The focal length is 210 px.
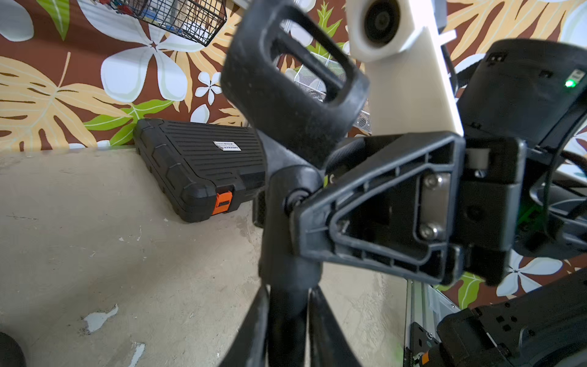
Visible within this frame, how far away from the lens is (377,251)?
8.9 cm

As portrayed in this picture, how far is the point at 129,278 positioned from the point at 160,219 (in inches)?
4.41

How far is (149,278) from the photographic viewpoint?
0.298m

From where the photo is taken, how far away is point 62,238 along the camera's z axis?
11.30 inches

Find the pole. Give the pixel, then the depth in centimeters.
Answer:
(288,321), 7.7 centimeters

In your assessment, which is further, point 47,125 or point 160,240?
point 47,125

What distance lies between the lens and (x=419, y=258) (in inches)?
3.74

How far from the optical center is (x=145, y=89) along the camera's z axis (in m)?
0.489

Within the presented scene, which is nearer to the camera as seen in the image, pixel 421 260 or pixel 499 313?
pixel 421 260

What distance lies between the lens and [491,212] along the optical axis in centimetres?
9.2

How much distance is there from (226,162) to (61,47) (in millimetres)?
325

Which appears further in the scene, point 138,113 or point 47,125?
point 138,113

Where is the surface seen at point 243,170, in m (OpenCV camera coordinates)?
(-0.115, -0.022, 0.488)

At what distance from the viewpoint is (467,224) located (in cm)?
9.9

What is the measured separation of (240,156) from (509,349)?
1.868ft

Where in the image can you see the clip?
[285, 89]

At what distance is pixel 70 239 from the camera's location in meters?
0.290

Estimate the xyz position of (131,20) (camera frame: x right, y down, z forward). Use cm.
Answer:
(-31.3, -29.2, 40.2)

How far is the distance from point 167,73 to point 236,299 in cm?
51.0
